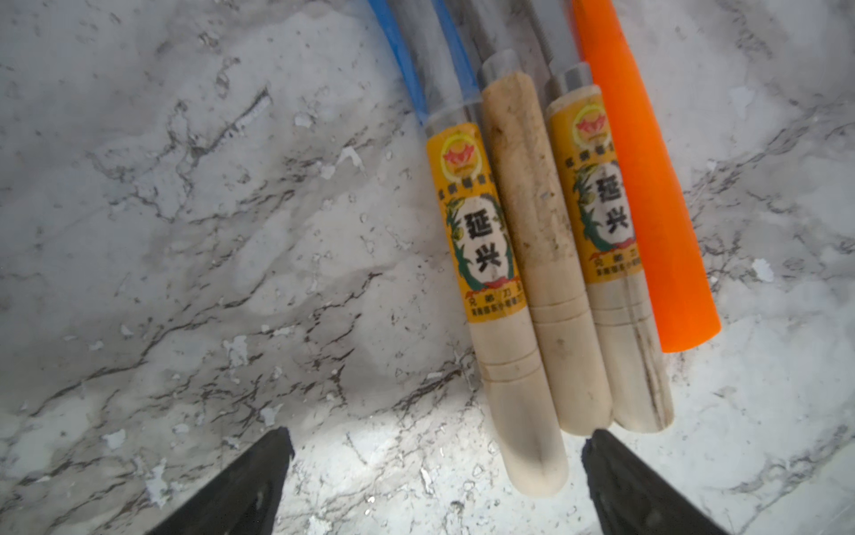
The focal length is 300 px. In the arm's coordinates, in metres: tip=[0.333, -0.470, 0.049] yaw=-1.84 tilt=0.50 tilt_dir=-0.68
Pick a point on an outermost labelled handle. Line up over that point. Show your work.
Outermost labelled handle: at (482, 241)
Spot straight below the gripper: (414, 399)
Gap right in the picture ≈ 0.020 m
Gap up in the picture ≈ 0.059 m
Picture right, in the arm's axes = (cos(yaw), sin(yaw)) = (cos(-1.84), sin(-1.84)) = (-0.266, -0.964)
Picture up, in the arm's axes = (-sin(yaw), cos(yaw)) = (0.964, -0.266)
Move = gap right · picture right + gap up · picture up = 0.020 · (-0.266, -0.964) + 0.059 · (0.964, -0.266) = (0.052, -0.035) m
Goal = tip + move = (0.333, -0.470) + (0.052, -0.035) = (0.385, -0.505) m
Length of the move = √(0.052² + (-0.035)²) = 0.063 m
Lined up already (within 0.02 m)? 0.063 ≥ 0.02, so no
